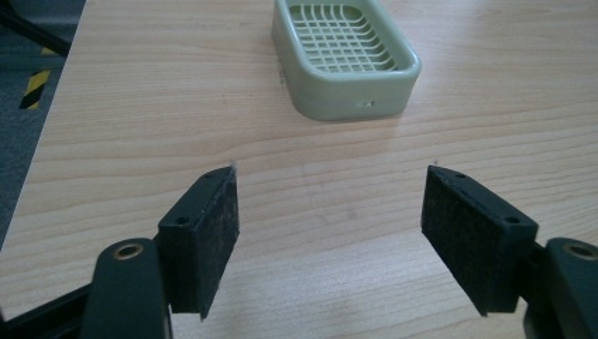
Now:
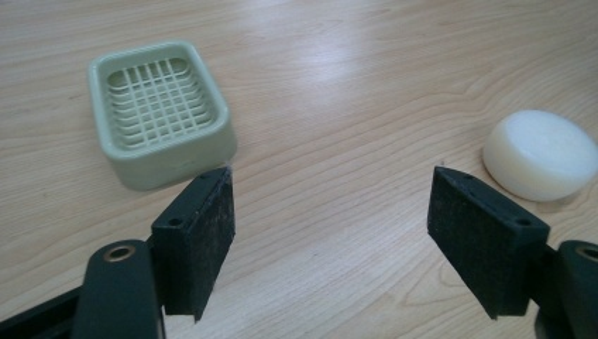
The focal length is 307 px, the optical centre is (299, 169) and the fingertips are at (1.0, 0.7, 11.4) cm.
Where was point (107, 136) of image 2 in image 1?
[305, 55]
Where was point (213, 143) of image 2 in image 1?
[396, 89]
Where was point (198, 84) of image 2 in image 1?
[375, 33]
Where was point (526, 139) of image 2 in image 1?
out of view
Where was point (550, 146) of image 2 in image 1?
out of view
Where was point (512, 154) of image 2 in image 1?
out of view
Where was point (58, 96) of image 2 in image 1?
[229, 20]
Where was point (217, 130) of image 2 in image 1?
[408, 76]
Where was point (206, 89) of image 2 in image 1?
[388, 39]
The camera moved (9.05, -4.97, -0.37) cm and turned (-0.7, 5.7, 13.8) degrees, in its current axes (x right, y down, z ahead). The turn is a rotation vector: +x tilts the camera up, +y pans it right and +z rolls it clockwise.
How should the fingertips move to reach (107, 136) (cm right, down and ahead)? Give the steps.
Match in image 1: (305, 55)
Lens distortion: small
With the camera's turn undone = (305, 55) rotated by (0.7, -5.7, -13.8) degrees = (246, 55)
Disparity in x = 246 - 107 = 139 px
Pixels from centre = 246 - 299 = -53 px
Depth = (focal length * move right - pixels from centre * move ahead) / disparity = (307 * 9.05 - (-53) * (-0.37)) / 139 = (2778.35 - 19.61) / 139 = 2758.74 / 139 = 19.8 cm
Right of the camera = (x - centre x) * depth / focal length = (107 - 299) * 19.8 / 307 = -12.4 cm
Down from the camera = (y - centre y) * depth / focal length = (136 - 169) * 19.8 / 307 = -2.1 cm
Offset = (right, down, depth) - fingertips = (-12.4, -2.1, 19.8) - (1.0, 0.7, 11.4) = (-13.4, -2.8, 8.4) cm
Is that point where the fingertips would close? no
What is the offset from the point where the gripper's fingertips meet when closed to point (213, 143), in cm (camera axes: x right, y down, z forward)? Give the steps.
Match in image 1: (396, 89)
Lens distortion: small
With the camera's turn undone = (396, 89) rotated by (0.7, -5.7, -13.8) degrees = (342, 70)
Disparity in x = 342 - 213 = 129 px
Pixels from centre = 342 - 299 = 43 px
Depth = (focal length * move right - pixels from centre * move ahead) / disparity = (307 * 9.05 - 43 * (-0.37)) / 129 = (2778.35 - (-15.91)) / 129 = 2794.26 / 129 = 21.7 cm
Right of the camera = (x - centre x) * depth / focal length = (213 - 299) * 21.7 / 307 = -6.1 cm
Down from the camera = (y - centre y) * depth / focal length = (143 - 169) * 21.7 / 307 = -1.8 cm
Offset = (right, down, depth) - fingertips = (-6.1, -1.8, 21.7) - (1.0, 0.7, 11.4) = (-7.1, -2.5, 10.3) cm
Is that point where the fingertips would close? no
